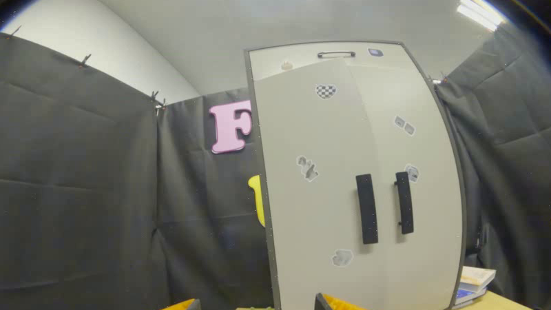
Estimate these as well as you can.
The segment joining the pale grey shoe cabinet at (x=362, y=147) and pixel (x=153, y=299) has a length of 1.200m.
Relative to the camera, the pale grey shoe cabinet at (x=362, y=147) sits at a depth of 0.494m.
Checking pixel (x=86, y=239) against pixel (x=233, y=60), the one with less depth is pixel (x=86, y=239).
The distance from the camera to pixel (x=239, y=236) is 1.045m.
Looking through the camera, pixel (x=313, y=160) is about 0.519m away.
Measured from the camera, pixel (x=202, y=297) is 0.911m away.
The estimated depth of pixel (x=153, y=299) from the camera is 0.753m.
